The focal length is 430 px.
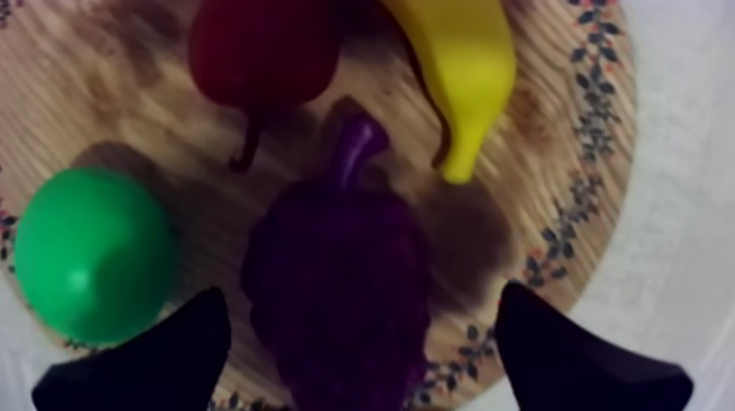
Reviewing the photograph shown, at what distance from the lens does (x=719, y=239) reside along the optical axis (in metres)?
0.167

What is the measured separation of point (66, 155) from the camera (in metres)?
0.125

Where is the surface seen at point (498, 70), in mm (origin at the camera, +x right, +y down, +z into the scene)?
(33, -38, 110)

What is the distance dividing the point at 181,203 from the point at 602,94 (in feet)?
0.495

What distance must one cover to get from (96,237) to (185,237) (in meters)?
0.039

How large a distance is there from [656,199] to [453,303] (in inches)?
4.04

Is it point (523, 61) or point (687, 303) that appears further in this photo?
point (687, 303)

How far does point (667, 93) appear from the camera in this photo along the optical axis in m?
0.145

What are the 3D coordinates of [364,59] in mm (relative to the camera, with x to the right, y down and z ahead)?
(-4, -45, 125)

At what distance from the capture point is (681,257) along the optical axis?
0.552 feet

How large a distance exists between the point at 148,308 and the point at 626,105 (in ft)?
0.576

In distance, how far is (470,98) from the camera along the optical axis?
0.113 metres

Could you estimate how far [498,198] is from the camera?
0.141 meters

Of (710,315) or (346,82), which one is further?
(710,315)

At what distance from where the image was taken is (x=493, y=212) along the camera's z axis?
0.468 ft

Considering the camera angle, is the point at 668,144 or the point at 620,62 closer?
the point at 620,62

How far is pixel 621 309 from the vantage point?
0.572 ft
